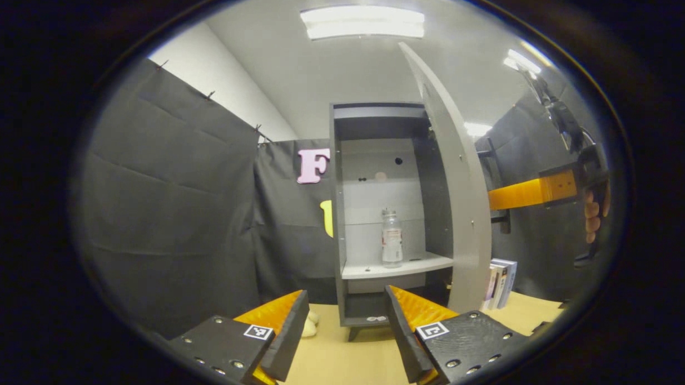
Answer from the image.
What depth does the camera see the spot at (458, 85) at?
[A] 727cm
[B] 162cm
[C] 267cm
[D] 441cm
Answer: B
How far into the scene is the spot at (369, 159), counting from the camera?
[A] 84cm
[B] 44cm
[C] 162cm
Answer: A
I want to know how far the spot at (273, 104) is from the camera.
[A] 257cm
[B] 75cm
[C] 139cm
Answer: A
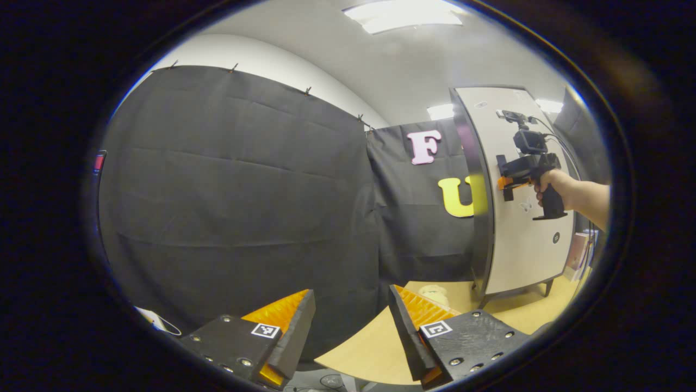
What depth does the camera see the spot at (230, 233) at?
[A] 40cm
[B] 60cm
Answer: B
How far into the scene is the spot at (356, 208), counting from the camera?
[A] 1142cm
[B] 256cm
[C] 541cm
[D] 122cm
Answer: D
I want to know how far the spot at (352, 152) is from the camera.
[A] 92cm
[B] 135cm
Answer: B
